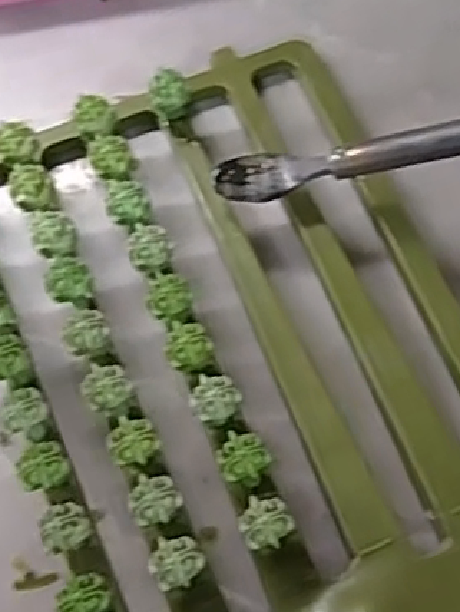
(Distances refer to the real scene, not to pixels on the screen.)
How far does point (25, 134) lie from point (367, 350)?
186 mm

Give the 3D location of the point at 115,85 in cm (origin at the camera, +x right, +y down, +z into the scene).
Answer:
(-6.1, -11.7, 44.7)

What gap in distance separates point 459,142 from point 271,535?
172 millimetres

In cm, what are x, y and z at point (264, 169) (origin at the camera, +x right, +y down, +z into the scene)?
(1.6, -6.3, 38.9)

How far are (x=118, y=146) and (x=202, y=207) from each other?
0.052m

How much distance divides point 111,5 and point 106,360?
20.8 cm

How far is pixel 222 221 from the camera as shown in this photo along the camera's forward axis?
407mm

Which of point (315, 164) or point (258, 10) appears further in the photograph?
point (258, 10)

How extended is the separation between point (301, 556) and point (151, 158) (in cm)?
21.3

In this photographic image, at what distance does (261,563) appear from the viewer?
1.133 ft

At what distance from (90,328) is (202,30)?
0.636 feet

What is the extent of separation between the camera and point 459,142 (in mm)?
346

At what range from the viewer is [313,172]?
1.259 feet

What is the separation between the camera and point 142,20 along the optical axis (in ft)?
1.509

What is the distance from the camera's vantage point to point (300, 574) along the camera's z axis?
0.343m

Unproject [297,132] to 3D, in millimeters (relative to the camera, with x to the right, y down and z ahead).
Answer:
(36, -92, 447)

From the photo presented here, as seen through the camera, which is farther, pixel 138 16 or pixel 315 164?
pixel 138 16

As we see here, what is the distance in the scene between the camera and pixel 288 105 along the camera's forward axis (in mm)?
449

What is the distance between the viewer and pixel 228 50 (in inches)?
17.41

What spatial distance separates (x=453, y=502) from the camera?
35.0 centimetres
